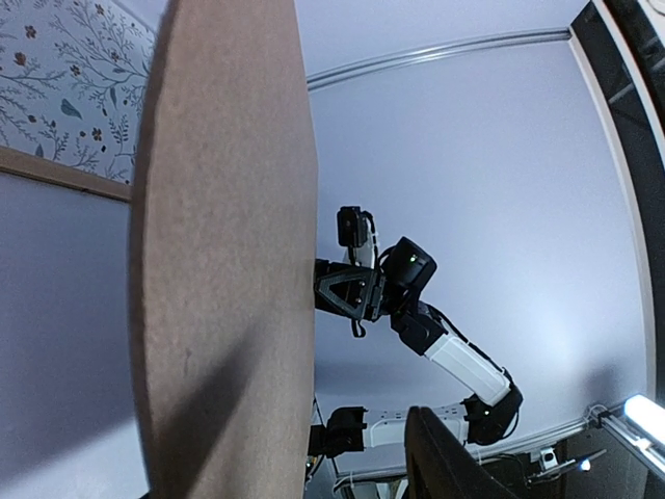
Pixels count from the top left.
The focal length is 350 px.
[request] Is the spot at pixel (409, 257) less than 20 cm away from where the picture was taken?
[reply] no
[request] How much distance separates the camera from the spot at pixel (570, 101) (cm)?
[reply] 73 cm
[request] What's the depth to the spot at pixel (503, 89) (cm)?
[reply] 76 cm
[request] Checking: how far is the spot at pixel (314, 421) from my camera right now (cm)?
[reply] 77 cm
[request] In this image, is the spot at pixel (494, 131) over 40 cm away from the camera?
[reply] yes
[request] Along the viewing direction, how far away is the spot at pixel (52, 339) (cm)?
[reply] 22 cm
